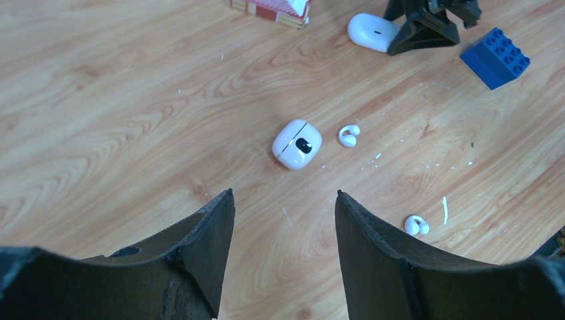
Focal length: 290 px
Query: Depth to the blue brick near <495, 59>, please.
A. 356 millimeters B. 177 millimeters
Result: A
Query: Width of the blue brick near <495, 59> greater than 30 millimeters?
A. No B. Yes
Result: B
